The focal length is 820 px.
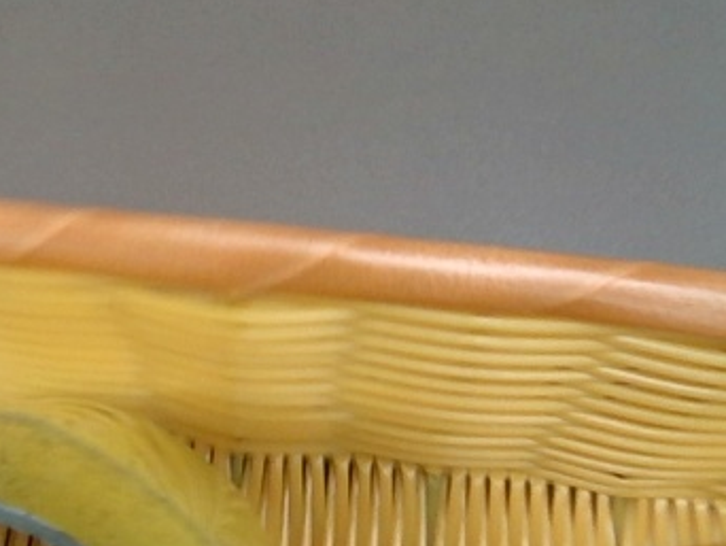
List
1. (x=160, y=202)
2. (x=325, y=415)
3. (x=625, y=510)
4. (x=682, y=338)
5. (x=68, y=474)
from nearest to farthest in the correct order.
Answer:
1. (x=68, y=474)
2. (x=682, y=338)
3. (x=325, y=415)
4. (x=625, y=510)
5. (x=160, y=202)

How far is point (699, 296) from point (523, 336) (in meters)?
0.03

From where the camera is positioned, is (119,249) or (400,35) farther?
(400,35)

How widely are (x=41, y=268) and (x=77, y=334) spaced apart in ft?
0.07

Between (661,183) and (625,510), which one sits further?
(661,183)

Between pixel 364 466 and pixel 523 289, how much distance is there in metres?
0.07

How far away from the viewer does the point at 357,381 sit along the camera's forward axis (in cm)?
16.1

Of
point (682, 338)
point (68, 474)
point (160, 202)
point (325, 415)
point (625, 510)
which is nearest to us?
point (68, 474)

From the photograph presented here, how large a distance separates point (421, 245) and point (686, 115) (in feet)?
0.40

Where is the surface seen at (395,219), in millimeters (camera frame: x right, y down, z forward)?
(8, -13, 219)

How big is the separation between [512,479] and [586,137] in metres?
0.09

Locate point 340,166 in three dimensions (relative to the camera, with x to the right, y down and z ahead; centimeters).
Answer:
(-0.6, -2.7, 22.2)

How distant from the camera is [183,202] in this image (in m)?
0.22

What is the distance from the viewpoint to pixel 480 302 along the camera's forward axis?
141mm

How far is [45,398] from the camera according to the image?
0.18 metres

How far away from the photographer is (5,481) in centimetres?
12.0

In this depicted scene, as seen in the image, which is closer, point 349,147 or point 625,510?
point 625,510

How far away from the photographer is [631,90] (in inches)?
9.07

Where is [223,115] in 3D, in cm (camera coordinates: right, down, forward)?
(-3.8, -4.2, 22.4)

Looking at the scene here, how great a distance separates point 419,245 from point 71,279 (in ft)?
0.20

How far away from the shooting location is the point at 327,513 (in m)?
0.19

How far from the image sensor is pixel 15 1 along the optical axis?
23.0 centimetres

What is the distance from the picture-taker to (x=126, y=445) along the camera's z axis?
132 mm
